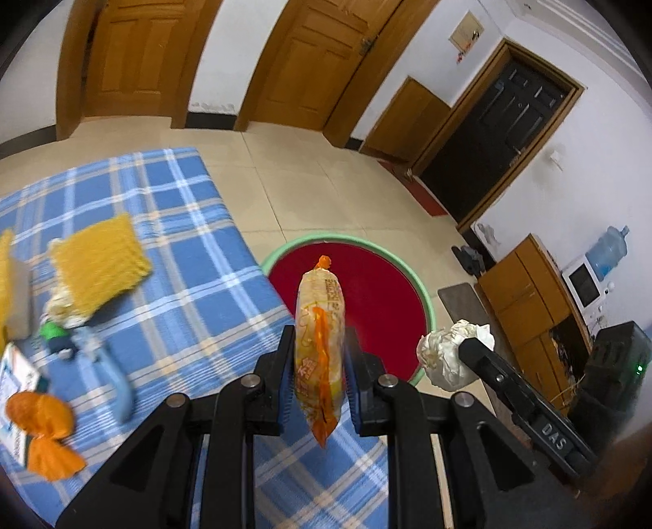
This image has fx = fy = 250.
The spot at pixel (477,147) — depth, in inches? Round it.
76 in

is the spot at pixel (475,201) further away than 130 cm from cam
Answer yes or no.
yes

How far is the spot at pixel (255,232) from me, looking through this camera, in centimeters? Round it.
104 cm

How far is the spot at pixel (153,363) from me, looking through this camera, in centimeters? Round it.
14 cm

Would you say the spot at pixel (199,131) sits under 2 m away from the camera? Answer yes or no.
yes

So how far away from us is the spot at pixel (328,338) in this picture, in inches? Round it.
4 in

